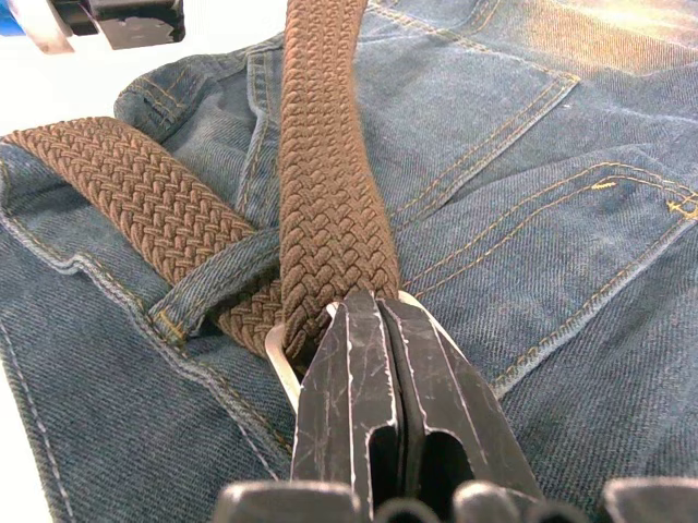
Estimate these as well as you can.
[request] Is the spot at pixel (99,366) more in the foreground than the spot at pixel (514,171)? True or false?
[reply] true
[request] Between the spot at pixel (58,165) and the spot at pixel (433,244), what's the distance? Tell me briefly.
[reply] Around 125 millimeters, point to point.
[request] what depth is the spot at pixel (58,165) at
Tell me briefly.
[reply] Around 137 millimeters.
[request] Length of the straight line joining the spot at pixel (99,366) and the buckle @ (281,364)? Tell me briefly.
[reply] Estimated: 55 millimeters.
